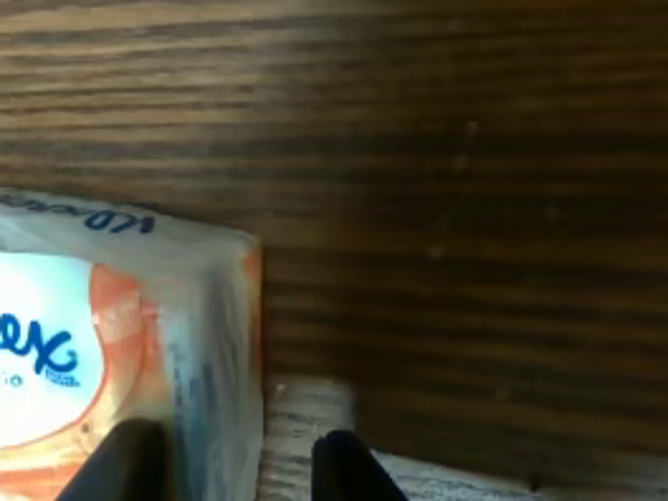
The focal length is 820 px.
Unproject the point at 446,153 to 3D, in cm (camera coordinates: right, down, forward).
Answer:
(1.2, -1.1, 9.2)

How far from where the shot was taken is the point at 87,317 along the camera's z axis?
3.22 inches

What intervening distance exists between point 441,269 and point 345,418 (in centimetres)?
2.4

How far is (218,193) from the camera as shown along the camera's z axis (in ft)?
0.333

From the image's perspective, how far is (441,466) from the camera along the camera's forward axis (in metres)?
0.105

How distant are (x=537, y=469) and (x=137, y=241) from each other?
53 millimetres

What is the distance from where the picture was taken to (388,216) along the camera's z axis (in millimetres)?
96

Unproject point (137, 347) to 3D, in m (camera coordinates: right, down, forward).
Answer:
(-0.020, 0.010, 0.083)

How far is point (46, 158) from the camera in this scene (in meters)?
0.107

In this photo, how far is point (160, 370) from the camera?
85 mm

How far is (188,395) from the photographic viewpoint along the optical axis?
8.8cm

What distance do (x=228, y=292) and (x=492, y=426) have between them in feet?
0.114

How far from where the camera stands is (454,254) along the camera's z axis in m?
0.095

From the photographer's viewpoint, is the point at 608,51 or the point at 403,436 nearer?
the point at 608,51

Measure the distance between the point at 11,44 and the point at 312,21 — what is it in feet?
0.138

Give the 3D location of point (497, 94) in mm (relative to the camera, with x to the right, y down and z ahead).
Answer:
(17, -17, 88)

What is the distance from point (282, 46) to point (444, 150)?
0.071 feet

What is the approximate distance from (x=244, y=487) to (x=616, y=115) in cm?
6.3

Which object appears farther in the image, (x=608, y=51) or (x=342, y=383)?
(x=342, y=383)

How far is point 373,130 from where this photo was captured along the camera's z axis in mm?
93
